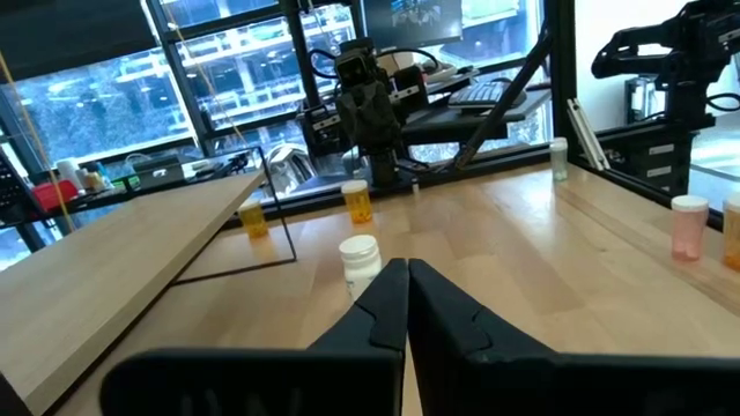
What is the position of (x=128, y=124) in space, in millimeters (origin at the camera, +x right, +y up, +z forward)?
(-1822, 650, 2760)

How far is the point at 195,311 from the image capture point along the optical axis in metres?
0.473

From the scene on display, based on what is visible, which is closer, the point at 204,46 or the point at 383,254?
the point at 383,254

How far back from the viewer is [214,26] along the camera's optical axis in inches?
101.90

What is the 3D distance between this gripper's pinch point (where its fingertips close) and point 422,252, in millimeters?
381

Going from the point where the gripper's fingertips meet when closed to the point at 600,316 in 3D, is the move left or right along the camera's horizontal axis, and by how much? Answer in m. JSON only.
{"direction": "right", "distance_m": 0.187}

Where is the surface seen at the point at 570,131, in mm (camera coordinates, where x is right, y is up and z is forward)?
(376, 153, 709)

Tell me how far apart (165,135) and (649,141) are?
2977mm

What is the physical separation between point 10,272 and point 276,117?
2.623 meters

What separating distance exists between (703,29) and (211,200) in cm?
88.3

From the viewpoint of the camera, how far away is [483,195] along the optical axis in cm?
61.2

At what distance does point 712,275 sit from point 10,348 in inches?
20.41

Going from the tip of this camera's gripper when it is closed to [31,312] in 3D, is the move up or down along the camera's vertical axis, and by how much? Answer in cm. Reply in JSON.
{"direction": "down", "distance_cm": 4.4}

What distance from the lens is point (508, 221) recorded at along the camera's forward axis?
51.3cm

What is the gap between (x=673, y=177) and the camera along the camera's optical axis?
0.756 meters

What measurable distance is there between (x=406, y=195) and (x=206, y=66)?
100.42 inches

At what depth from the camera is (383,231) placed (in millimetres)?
568

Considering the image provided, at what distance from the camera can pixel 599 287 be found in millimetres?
354

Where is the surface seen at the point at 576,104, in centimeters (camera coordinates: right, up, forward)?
(37.6, 19.8, 68.8)

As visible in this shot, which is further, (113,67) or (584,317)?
(113,67)

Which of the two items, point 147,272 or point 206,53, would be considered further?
point 206,53

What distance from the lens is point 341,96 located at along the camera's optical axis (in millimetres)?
557

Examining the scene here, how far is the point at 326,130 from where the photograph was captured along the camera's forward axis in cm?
60.8

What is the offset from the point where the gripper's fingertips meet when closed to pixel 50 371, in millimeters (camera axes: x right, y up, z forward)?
(-159, -55, 61)

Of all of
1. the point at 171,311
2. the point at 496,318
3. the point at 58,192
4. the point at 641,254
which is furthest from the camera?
the point at 58,192

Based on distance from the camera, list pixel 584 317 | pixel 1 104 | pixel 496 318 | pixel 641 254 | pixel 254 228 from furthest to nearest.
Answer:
pixel 1 104 > pixel 254 228 > pixel 641 254 > pixel 584 317 > pixel 496 318

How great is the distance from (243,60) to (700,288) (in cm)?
287.6
